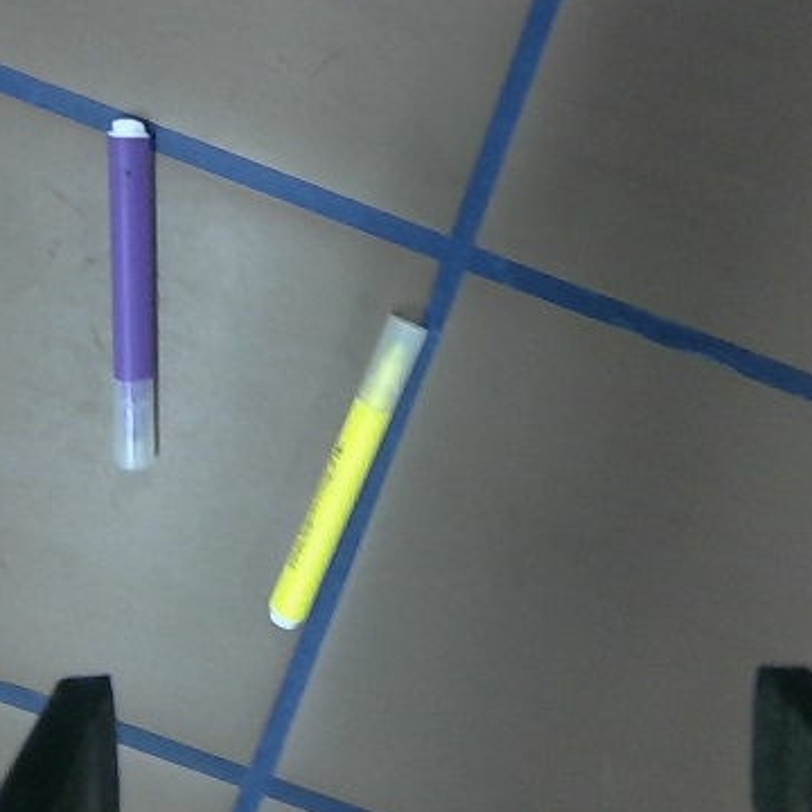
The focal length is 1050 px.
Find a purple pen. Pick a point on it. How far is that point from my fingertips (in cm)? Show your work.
Where the fingertips would meet: pixel (427, 695), depth: about 16.0 cm
Purple pen: pixel (131, 156), depth: about 38.9 cm
Ahead = object depth - fingertip depth = 38.9 - 16.0 = 22.9 cm
Right of the fingertips: about -9.2 cm
Down from the fingertips: about -11.8 cm
Distance = sqrt(ahead^2 + right^2 + down^2) = sqrt(22.9^2 + (-9.2)^2 + (-11.8)^2) = 27.4 cm
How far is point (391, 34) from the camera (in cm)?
39.2
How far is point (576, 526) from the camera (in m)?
0.425
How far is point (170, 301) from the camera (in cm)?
41.1
